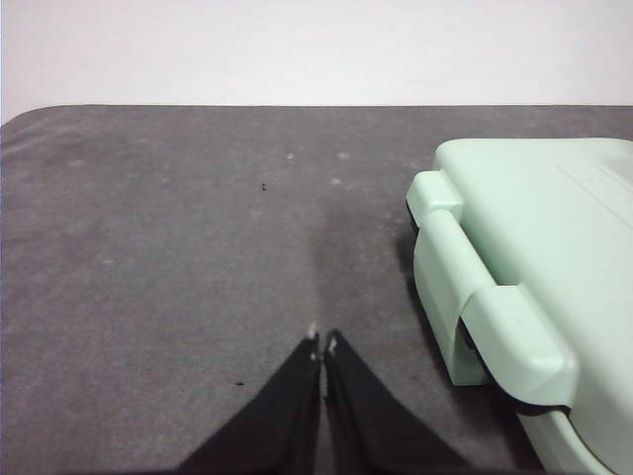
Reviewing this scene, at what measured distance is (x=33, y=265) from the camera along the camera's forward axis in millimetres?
336

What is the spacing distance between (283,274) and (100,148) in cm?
32.3

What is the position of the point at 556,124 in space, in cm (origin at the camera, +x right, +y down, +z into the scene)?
(33.0, -16.2, 64.2)

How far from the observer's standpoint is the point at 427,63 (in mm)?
674

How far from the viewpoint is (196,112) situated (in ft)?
2.104

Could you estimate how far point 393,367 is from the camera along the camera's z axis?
26.5cm

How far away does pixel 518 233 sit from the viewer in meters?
0.230

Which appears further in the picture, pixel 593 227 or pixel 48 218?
pixel 48 218

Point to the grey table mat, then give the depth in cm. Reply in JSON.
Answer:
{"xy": [178, 248], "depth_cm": 35.9}

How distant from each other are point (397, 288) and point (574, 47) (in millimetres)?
581

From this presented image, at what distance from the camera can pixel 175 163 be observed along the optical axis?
495mm

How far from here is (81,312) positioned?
0.970 ft

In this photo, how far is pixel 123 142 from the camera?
1.782ft

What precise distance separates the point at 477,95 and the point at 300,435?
721mm

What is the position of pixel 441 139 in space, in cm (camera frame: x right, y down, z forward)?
(15.2, -12.8, 58.1)

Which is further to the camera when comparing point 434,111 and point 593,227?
point 434,111

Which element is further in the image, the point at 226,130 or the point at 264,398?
the point at 226,130

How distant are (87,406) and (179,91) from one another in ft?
1.728
